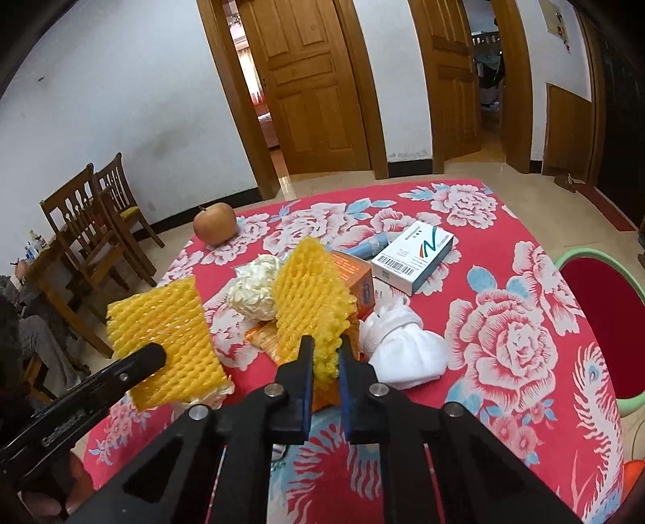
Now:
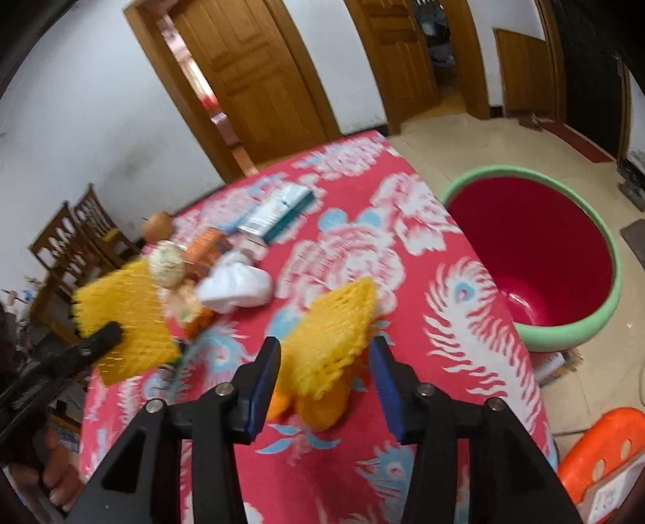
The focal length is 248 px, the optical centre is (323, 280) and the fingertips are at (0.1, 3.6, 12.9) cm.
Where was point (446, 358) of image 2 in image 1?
[585, 428]
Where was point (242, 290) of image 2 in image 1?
[433, 366]
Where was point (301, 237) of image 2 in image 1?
[452, 294]
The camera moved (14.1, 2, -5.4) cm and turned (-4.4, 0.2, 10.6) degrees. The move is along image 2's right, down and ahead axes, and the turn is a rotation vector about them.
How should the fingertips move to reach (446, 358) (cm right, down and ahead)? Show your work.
Same point in image 1: (585, 428)
Lens distortion: too large to triangulate
Estimated depth ~ 13.6 cm
Right of the camera ~ 7.7 cm
Down from the camera ~ 4.9 cm
From the fingertips = (right, down, depth) - fingertips = (7.7, 4.9, 13.6) - (0.1, 3.6, 12.9) = (7.6, 1.3, 0.7) cm
Would closing now pinch that exact spot? no
